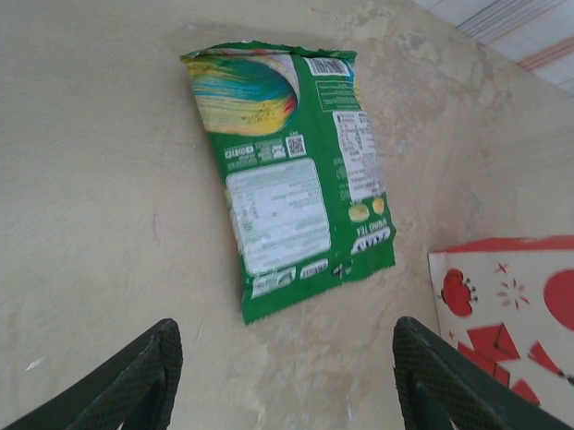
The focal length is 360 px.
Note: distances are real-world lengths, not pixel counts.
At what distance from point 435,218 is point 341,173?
0.139 metres

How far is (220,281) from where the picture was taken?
0.697ft

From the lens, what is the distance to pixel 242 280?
0.204 metres

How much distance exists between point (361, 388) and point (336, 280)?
82 millimetres

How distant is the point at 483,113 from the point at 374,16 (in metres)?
0.171

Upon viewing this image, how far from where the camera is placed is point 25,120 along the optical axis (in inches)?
6.72

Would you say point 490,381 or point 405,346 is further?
point 405,346

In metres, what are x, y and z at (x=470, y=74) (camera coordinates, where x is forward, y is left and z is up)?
(0.392, -0.201, 0.154)

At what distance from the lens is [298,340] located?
0.235 meters

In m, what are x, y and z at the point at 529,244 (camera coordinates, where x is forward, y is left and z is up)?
(0.268, -0.180, -0.022)

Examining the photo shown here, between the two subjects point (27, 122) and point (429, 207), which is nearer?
point (27, 122)

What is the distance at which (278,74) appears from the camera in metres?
0.218

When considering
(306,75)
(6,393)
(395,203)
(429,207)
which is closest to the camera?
(6,393)

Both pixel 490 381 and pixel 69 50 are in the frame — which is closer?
pixel 490 381

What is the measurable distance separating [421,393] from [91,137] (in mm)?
187

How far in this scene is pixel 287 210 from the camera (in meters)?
0.212

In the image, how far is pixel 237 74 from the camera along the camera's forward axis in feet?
0.675

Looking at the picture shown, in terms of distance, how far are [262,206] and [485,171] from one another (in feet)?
0.951

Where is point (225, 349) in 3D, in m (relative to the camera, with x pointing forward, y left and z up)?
(0.208, 0.036, -0.078)

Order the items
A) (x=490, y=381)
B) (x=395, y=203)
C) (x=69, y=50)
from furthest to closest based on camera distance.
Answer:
(x=395, y=203), (x=69, y=50), (x=490, y=381)

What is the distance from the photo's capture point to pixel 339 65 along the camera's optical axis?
0.248 m

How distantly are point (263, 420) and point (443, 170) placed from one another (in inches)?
10.39

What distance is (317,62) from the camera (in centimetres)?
23.8
